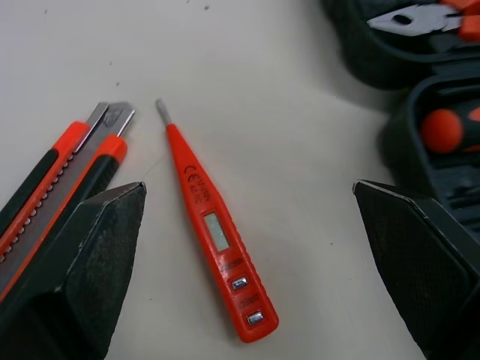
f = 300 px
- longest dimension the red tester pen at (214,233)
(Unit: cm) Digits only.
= 11.1
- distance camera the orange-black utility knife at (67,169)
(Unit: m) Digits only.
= 0.150
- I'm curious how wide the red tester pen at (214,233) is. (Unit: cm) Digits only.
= 1.8
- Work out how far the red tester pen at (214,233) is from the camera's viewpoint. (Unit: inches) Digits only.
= 5.3
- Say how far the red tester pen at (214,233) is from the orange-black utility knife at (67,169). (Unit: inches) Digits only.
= 3.3
